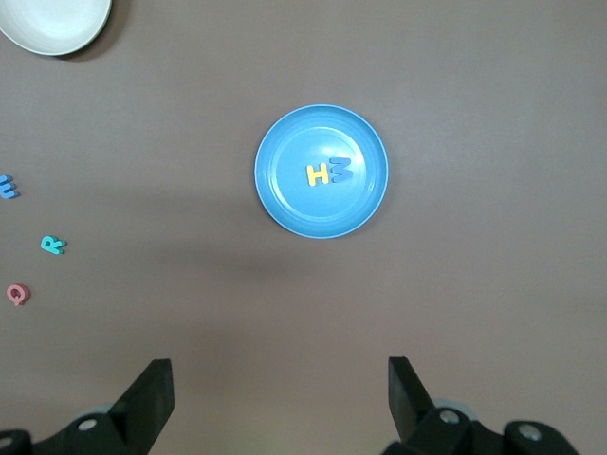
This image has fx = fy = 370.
straight-line distance the blue plate near [285, 204] to the surface at [114, 52] ... 35 centimetres
straight-line distance the surface at [166, 339] to the surface at [559, 113] ... 72 centimetres
straight-line distance the surface at [30, 192] to the surface at [533, 265] ... 83 centimetres
straight-line distance the surface at [371, 238] to the surface at [34, 290] ... 59 centimetres
the blue plate near [285, 204] observed depth ... 57 centimetres
the surface at [559, 113] camera distance ... 53 centimetres
camera depth of the surface at [34, 290] ... 64 centimetres
the surface at [30, 192] depth estimate ... 61 centimetres
